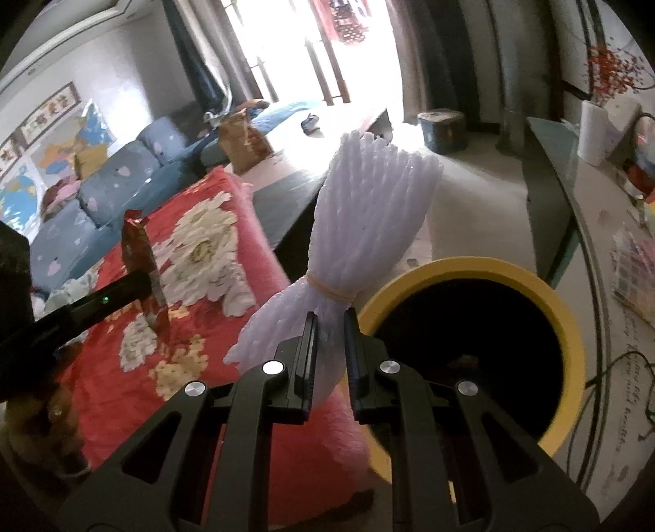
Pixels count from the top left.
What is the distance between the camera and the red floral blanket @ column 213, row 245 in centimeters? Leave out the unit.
34.1
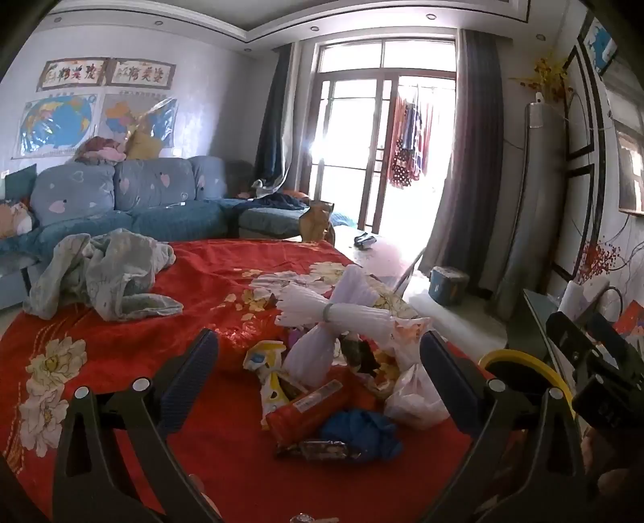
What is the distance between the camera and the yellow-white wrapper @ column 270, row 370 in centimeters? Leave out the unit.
24.2
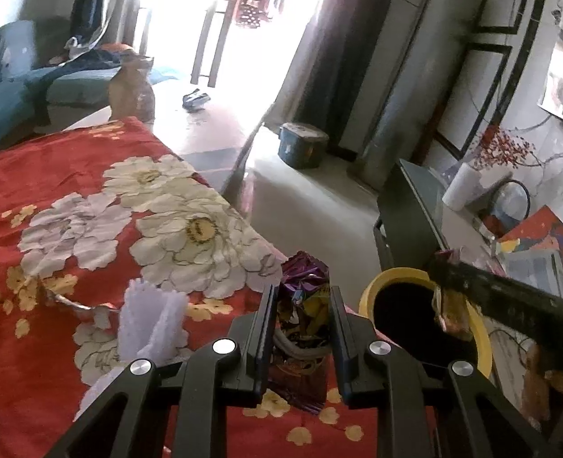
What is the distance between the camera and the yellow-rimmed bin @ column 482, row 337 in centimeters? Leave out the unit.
37.1
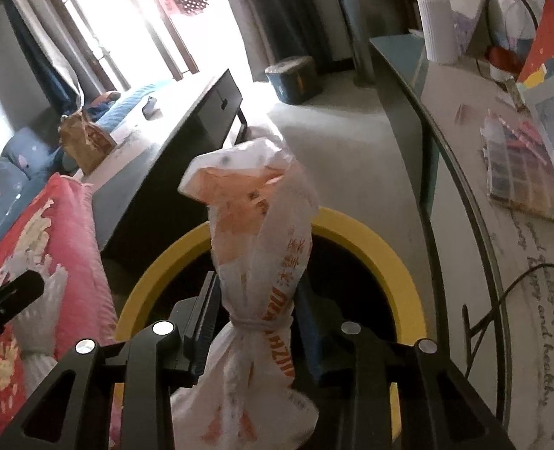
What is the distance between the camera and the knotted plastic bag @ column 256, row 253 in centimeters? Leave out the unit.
10.0
